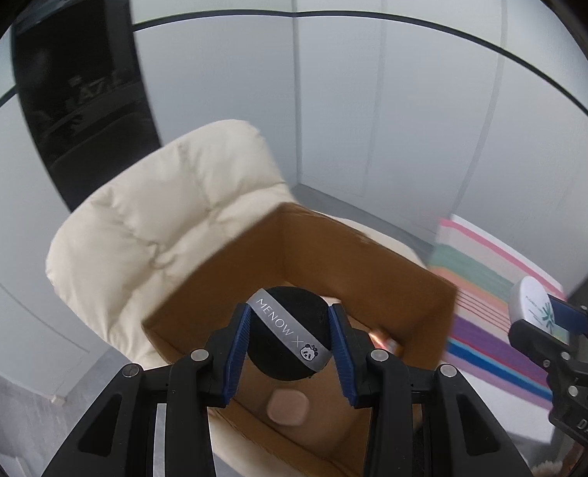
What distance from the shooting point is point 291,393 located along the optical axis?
0.321m

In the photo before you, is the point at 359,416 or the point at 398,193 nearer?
the point at 359,416

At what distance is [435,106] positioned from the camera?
2.239 ft

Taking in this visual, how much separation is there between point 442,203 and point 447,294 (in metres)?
0.833

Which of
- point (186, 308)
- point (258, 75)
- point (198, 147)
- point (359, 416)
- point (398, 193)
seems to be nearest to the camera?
point (186, 308)

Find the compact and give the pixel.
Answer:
[528,301]

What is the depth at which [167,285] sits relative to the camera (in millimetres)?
382

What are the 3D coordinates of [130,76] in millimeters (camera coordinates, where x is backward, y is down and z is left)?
(-442, -474, 459)

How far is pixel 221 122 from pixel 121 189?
0.238 metres

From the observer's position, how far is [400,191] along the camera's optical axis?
1.032 metres

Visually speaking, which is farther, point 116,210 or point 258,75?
point 258,75

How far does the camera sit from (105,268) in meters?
0.275

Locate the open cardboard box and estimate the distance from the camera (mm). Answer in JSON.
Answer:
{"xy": [219, 274], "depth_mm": 306}

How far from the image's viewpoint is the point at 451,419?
42mm

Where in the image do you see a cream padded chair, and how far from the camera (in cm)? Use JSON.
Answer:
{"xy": [153, 228], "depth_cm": 35.8}

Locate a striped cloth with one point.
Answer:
(494, 317)

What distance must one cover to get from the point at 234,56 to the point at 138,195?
0.681 metres

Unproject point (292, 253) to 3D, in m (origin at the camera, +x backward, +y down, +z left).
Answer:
(-0.420, 0.027, 0.003)

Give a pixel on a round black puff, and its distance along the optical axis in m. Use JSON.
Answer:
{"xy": [281, 359], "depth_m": 0.105}

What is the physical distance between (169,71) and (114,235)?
562 mm

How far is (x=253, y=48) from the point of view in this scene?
0.701m

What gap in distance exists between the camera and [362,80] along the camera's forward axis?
0.800m
